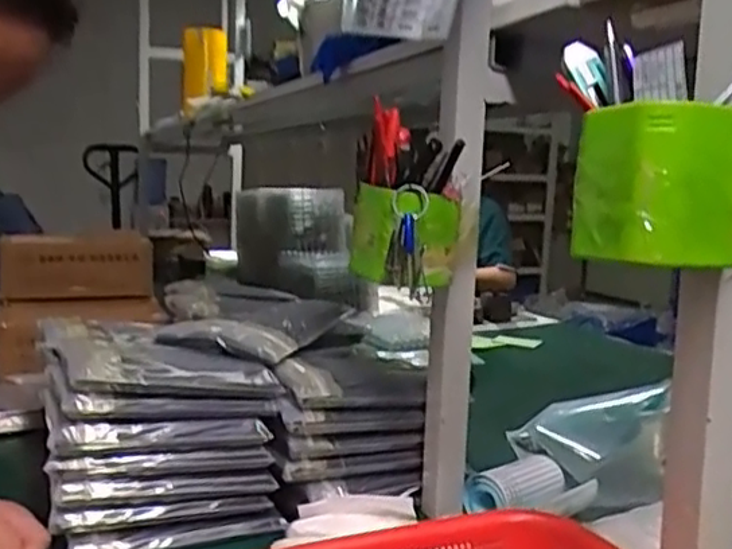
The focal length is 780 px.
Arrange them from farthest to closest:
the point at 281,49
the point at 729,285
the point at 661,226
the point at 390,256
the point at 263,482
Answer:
the point at 281,49 > the point at 263,482 > the point at 390,256 > the point at 729,285 > the point at 661,226

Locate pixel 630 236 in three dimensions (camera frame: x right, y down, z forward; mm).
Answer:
(134, -19, 394)

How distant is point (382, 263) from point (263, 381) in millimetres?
176

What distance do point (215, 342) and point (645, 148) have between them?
0.507 metres

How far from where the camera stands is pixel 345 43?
917 mm

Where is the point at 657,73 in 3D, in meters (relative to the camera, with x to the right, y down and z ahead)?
(0.168, -0.116, 0.449)

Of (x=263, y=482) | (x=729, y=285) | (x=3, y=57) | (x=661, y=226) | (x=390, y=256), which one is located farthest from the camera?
(x=263, y=482)

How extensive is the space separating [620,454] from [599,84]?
1.612 feet

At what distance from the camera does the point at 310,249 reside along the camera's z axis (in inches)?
89.50

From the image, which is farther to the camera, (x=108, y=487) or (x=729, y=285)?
(x=108, y=487)

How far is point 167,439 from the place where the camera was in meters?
0.687

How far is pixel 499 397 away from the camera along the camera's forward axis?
1.608 metres

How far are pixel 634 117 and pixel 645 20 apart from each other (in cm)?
25.8

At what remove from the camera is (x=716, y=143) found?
388mm

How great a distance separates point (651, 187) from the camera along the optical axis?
1.280 ft

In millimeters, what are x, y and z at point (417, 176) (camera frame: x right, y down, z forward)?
(43, -81, 649)

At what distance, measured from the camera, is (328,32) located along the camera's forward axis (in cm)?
108.6

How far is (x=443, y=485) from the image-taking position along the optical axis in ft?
2.521

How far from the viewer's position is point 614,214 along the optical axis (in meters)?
0.402

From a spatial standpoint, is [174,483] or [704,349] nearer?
[704,349]

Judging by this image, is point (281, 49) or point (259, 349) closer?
point (259, 349)

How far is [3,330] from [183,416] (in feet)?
2.282

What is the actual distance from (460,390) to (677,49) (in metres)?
0.406
